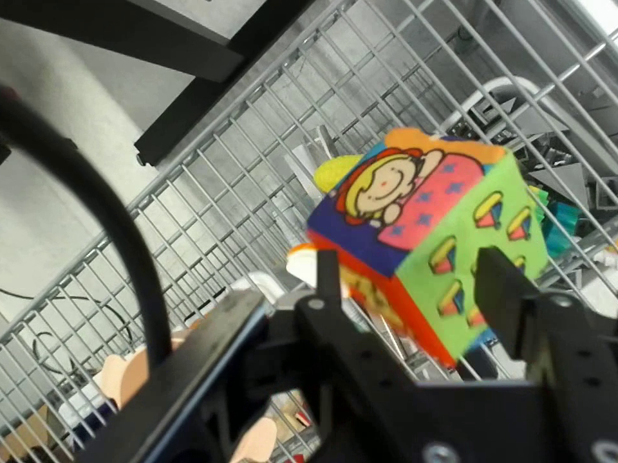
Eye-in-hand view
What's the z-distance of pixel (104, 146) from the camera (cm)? Pixel (104, 146) sits about 119.8 centimeters away.
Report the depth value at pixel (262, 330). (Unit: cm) The depth is 11.2 centimeters.
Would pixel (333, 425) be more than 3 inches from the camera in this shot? Yes
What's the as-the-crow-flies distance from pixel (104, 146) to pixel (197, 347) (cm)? About 122.3 centimeters, straight-line.
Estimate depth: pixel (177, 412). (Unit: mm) I'd say 81 millimeters.
